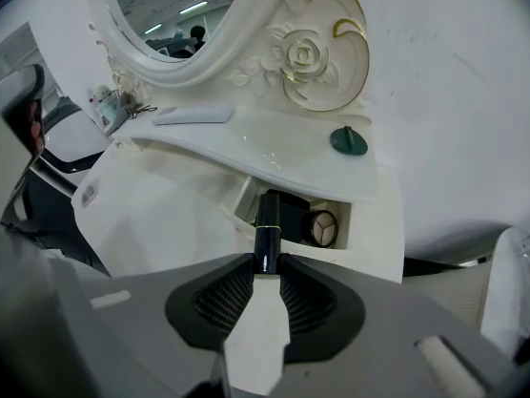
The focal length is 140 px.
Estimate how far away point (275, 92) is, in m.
0.206
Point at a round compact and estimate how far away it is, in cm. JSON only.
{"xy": [323, 227], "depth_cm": 18.1}
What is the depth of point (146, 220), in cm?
24.0
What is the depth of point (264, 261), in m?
0.100
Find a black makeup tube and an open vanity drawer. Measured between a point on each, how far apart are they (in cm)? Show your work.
Black makeup tube: pixel (267, 235), depth ≈ 11.4 cm
Open vanity drawer: pixel (241, 202), depth ≈ 18.0 cm
Gap across the image ≈ 3.8 cm
Depth gap = 18.0 − 11.4 = 6.6 cm
Total distance = √(gap across the image² + depth gap²) = √(3.8² + 6.6²) = 7.6 cm
